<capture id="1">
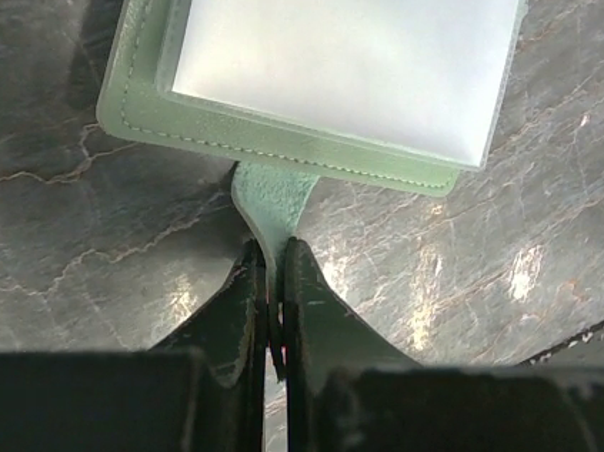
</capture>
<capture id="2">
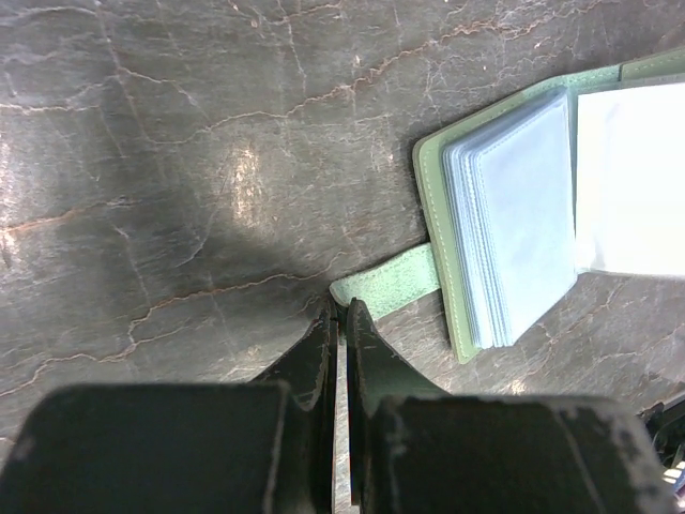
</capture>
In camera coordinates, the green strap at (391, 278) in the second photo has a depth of 6.3 in.
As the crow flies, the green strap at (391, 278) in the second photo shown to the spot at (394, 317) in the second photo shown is 0.7 in.
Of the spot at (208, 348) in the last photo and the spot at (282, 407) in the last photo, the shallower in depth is the spot at (282, 407) in the last photo.
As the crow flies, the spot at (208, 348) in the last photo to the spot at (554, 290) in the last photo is 5.9 in.
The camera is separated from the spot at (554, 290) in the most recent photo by 7.4 in.
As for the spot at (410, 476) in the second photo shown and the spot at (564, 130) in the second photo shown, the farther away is the spot at (564, 130) in the second photo shown.
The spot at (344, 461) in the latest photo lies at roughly 3.8 in from the camera.
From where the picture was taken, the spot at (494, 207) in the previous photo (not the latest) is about 8.0 in away.
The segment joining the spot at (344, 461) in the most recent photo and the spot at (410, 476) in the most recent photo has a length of 2.9 in.
